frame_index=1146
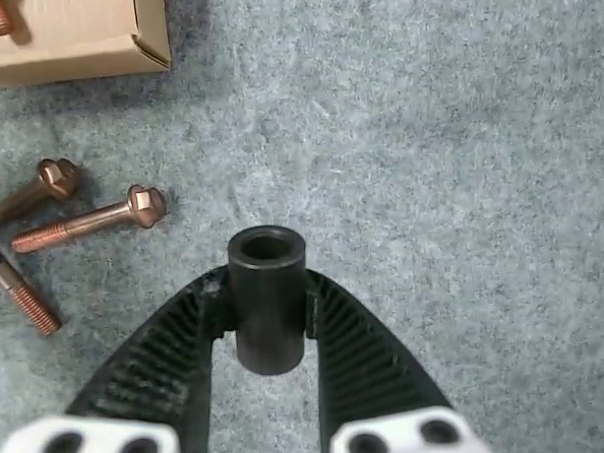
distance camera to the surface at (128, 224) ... 0.215 meters
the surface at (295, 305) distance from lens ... 0.124 meters
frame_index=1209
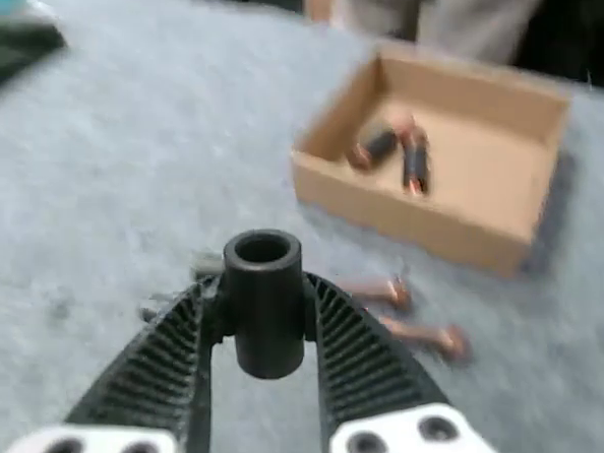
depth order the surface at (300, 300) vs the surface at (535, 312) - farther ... the surface at (535, 312)
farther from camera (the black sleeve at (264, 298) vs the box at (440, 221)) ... the box
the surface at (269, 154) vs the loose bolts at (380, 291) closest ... the loose bolts at (380, 291)
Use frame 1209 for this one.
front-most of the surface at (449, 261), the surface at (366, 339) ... the surface at (366, 339)
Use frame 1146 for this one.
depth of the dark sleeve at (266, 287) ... 0.116 meters
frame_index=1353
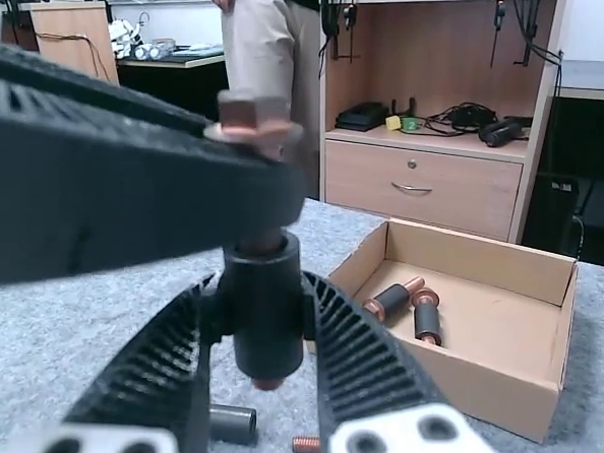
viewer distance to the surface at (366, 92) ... 1.104 meters
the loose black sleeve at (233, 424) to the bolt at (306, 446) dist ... 0.041 meters
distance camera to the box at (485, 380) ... 0.252 meters
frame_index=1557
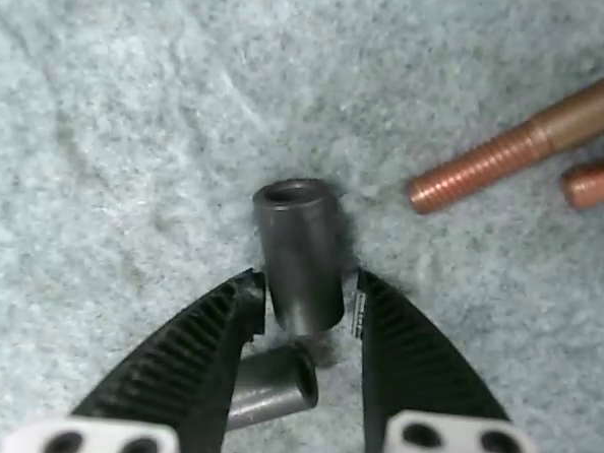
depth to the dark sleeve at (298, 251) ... 0.108 meters
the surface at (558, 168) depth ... 0.105 meters
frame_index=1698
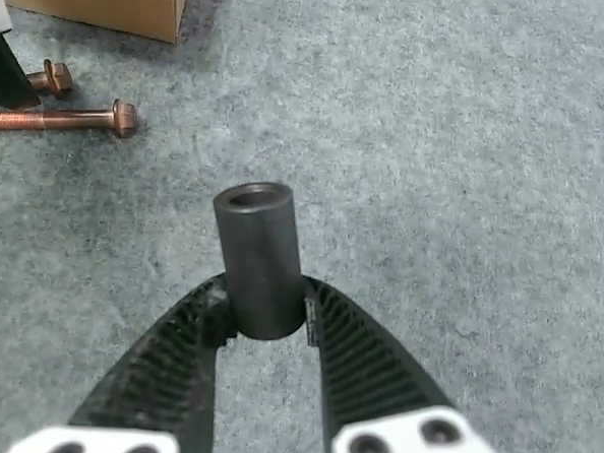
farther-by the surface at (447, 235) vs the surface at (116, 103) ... 0.041 meters
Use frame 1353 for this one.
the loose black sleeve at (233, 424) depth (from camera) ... 0.253 meters
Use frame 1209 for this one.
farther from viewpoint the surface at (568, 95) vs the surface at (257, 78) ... the surface at (257, 78)
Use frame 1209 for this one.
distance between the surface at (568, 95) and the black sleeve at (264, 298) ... 0.307 meters
